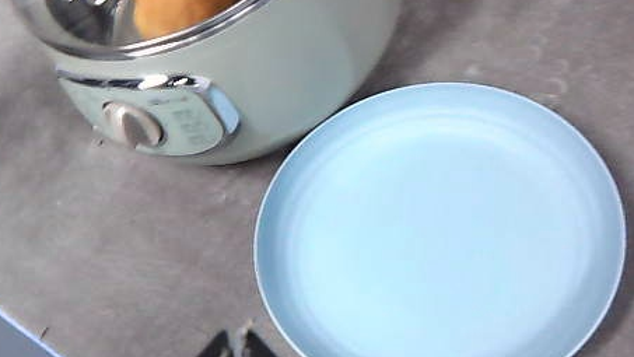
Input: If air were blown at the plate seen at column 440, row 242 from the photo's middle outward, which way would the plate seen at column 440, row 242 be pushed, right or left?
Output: Right
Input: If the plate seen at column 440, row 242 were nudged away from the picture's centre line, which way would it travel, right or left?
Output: Right
